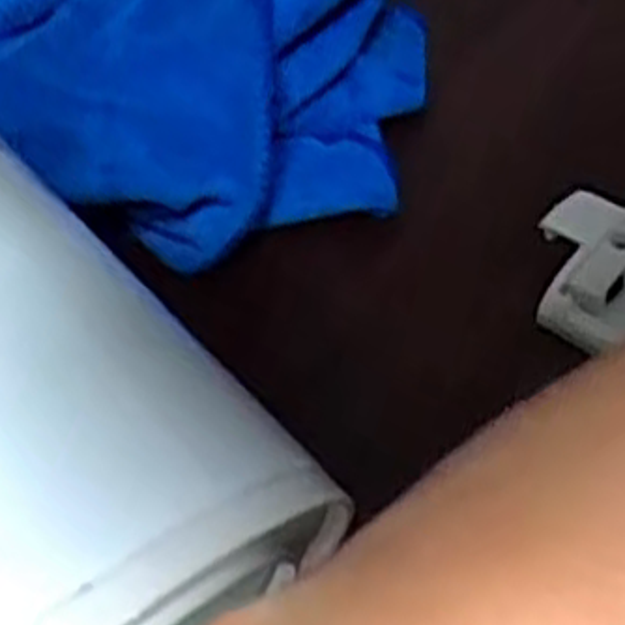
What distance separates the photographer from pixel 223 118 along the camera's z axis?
40.5 centimetres

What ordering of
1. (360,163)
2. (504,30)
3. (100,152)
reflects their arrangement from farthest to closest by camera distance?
(504,30), (360,163), (100,152)

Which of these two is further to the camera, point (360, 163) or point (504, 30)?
point (504, 30)

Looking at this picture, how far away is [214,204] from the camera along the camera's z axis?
1.340 feet

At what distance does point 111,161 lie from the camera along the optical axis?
0.394 m

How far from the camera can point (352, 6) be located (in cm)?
44.6

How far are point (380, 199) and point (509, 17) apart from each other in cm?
27.0

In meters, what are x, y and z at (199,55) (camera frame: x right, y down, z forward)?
(-0.037, -0.085, 0.405)

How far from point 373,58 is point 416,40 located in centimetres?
2.9

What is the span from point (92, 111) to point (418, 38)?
0.164m

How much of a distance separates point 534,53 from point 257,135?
0.979 feet

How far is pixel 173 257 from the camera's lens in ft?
1.430

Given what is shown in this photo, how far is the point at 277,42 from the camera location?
0.428 m

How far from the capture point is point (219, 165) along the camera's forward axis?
402mm

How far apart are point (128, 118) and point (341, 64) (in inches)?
3.98

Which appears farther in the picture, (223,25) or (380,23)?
(380,23)

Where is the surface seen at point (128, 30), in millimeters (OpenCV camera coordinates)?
(-62, -94, 412)

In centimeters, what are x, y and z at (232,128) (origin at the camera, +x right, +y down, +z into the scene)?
(-2.6, -6.1, 40.6)

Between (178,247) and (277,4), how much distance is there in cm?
9.2

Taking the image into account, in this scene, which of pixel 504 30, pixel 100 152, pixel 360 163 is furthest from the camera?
pixel 504 30

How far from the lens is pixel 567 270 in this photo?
1.325 feet

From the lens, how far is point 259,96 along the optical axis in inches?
16.37

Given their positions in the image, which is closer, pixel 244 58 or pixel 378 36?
pixel 244 58
